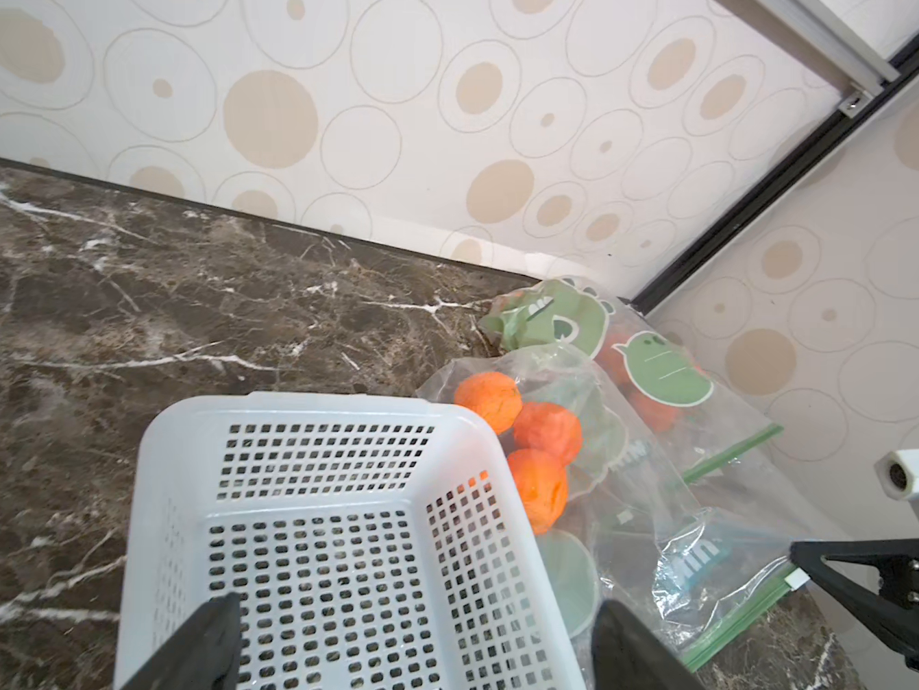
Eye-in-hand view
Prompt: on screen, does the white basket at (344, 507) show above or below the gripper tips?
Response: above

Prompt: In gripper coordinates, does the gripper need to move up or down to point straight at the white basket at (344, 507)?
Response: down

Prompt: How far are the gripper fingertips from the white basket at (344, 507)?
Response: 32.2 cm

